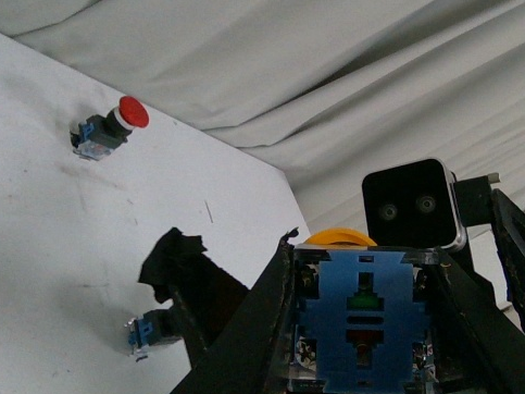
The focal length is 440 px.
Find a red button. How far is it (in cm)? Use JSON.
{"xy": [134, 112], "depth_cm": 45.1}
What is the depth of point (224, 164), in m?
0.76
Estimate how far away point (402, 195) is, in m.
0.20
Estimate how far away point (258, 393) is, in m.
0.06
